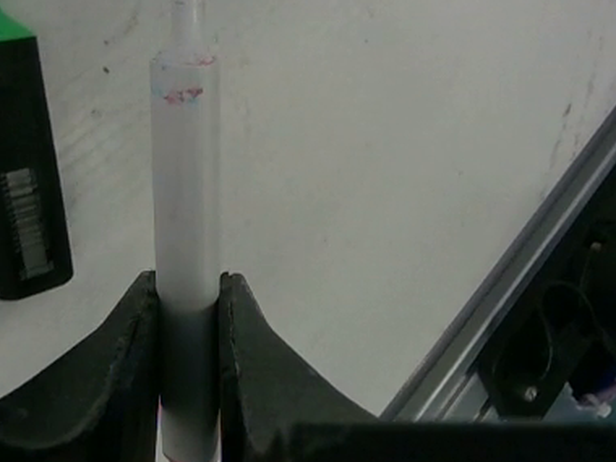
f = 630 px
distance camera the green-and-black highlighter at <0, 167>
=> Its depth is about 163 millimetres.
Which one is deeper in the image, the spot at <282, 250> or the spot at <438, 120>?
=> The spot at <438, 120>.
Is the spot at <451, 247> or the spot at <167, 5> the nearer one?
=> Should be the spot at <167, 5>.
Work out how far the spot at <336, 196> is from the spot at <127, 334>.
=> ~170 millimetres
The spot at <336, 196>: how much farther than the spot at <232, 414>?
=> 185 millimetres behind.
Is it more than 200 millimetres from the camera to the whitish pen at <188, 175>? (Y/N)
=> N
